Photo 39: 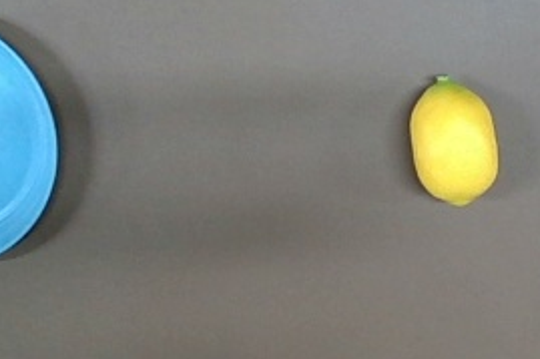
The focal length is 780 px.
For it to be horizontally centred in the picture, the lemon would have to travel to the left.
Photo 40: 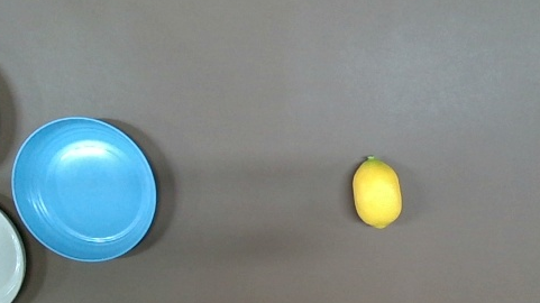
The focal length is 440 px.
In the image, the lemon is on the right.
